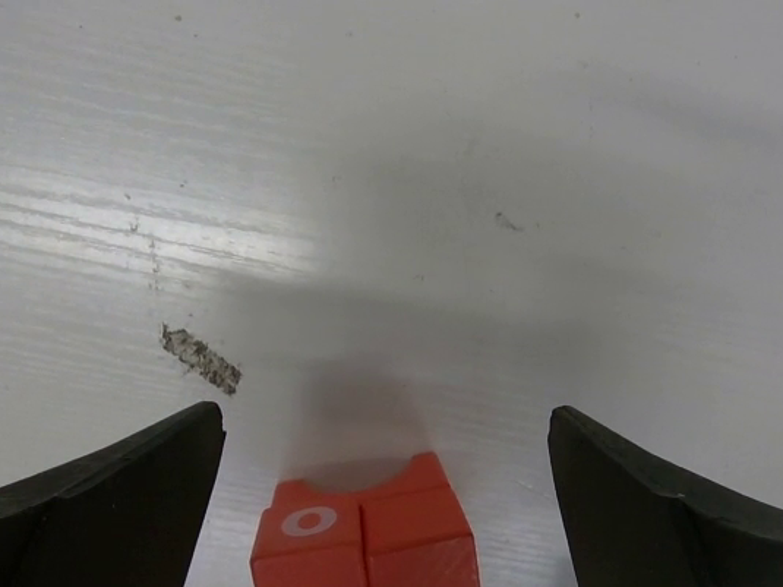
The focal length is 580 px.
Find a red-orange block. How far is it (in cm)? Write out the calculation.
Location: (309, 568)
Edge pixels: (252, 570), (361, 556)
Size in the image = sqrt((361 - 252)**2 + (570 - 556)**2) = 110 px
Actual size ~ 2.9 cm
Depth = focal length * actual size / size in the image = 580 * 2.9 / 110 = 15.3 cm
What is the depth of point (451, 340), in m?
0.205
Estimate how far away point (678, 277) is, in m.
0.210
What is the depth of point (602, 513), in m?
0.108
